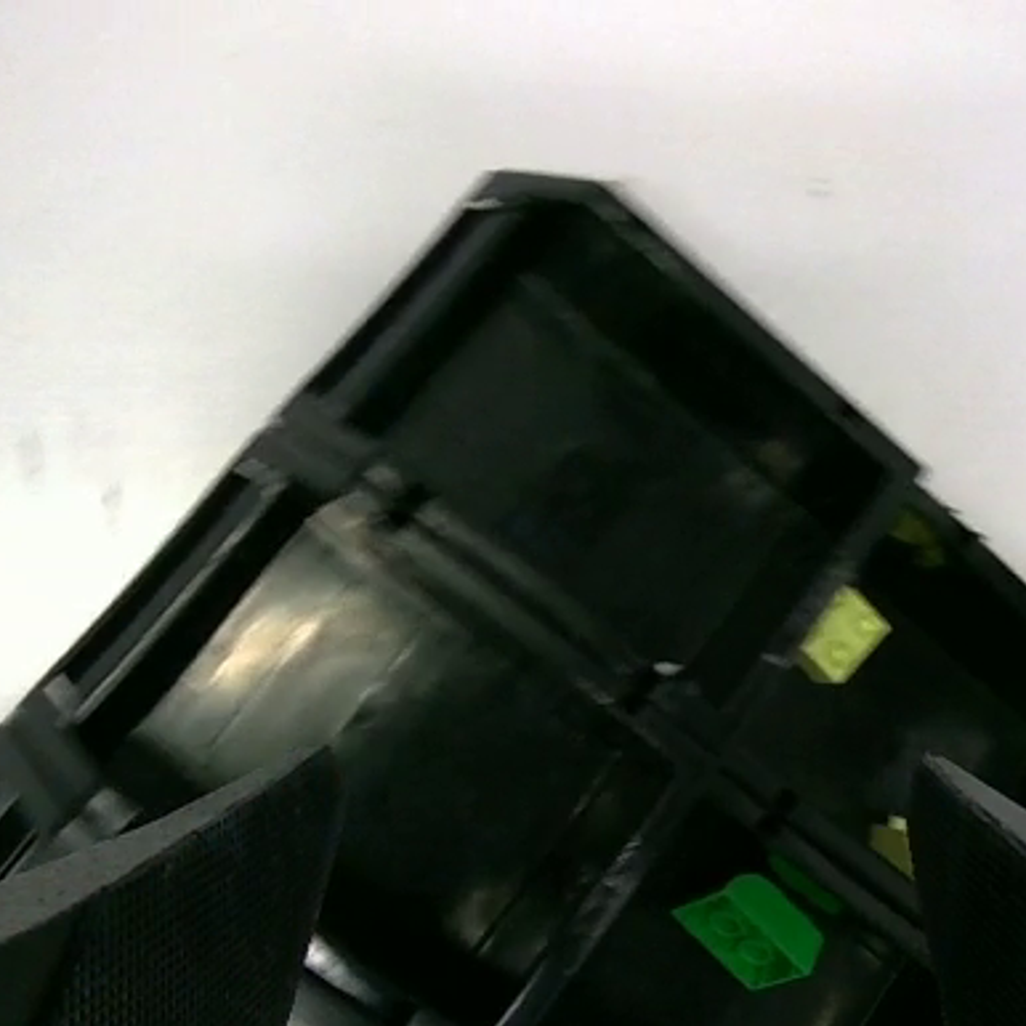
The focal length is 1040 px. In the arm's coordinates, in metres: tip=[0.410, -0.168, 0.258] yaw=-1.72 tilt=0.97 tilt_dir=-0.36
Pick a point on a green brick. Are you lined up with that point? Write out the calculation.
Green brick: pixel (745, 931)
Spot straight below the gripper: (454, 730)
Error right in the image ~ 0.108 m
Error up in the image ~ -0.075 m
Image right, in the arm's axes = (cos(yaw), sin(yaw)) = (cos(-1.72), sin(-1.72)) = (-0.149, -0.989)
Image up, in the arm's axes = (-sin(yaw), cos(yaw)) = (0.989, -0.149)
Move = error right * image right + error up * image up = 0.108 * (-0.149, -0.989) + (-0.075) * (0.989, -0.149) = (-0.090, -0.096) m
Goal = tip + move = (0.410, -0.168) + (-0.090, -0.096) = (0.320, -0.264) m
Length of the move = sqrt((-0.090)**2 + (-0.096)**2) = 0.132 m
Lined up (within 0.02 m)? 0.132 >= 0.02, so no
